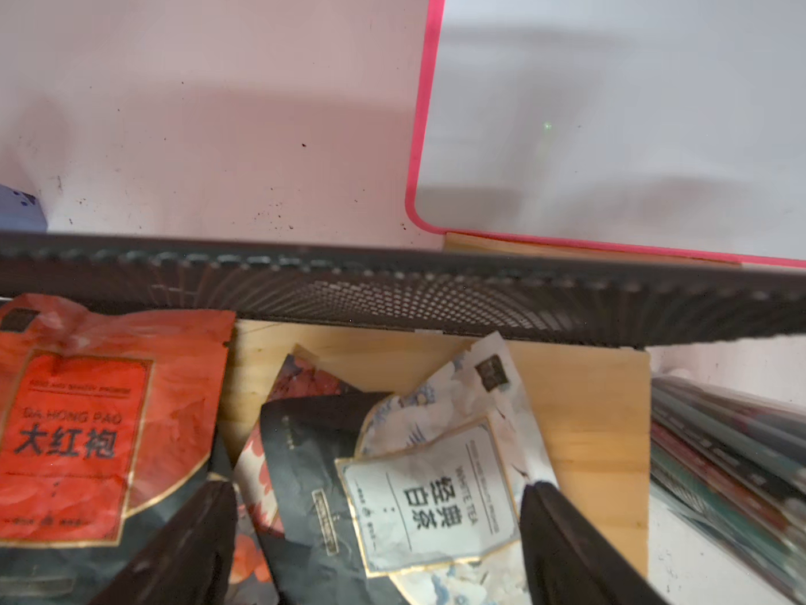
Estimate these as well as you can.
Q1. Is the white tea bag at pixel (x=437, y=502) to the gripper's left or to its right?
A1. right

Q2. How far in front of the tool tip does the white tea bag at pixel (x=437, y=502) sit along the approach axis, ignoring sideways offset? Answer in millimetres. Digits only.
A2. 13

